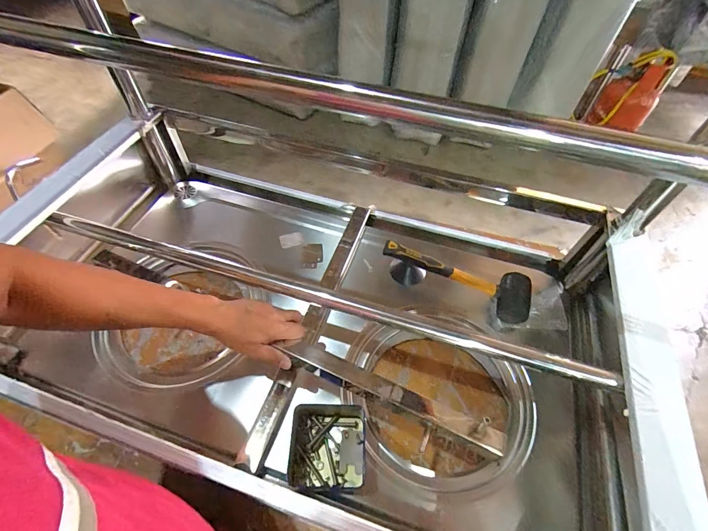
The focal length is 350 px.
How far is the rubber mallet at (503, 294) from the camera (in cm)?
74.8
